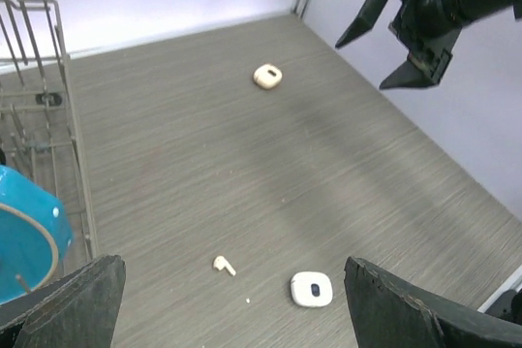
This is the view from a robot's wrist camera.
Looking at the picture, what's the actual width of the white charging case at (312, 287)?
Answer: Approximately 52 mm
